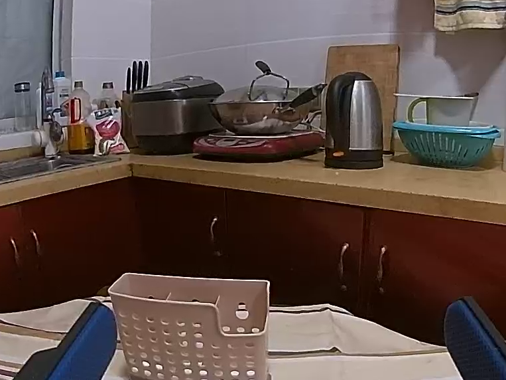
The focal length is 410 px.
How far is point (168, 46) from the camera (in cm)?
176.7
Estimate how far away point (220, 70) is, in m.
1.63
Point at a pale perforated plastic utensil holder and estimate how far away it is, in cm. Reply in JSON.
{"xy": [190, 336], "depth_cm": 43.1}
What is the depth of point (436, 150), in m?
0.98
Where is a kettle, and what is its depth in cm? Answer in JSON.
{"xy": [352, 99], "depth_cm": 92.3}
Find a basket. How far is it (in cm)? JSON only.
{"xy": [434, 144], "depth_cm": 96.7}
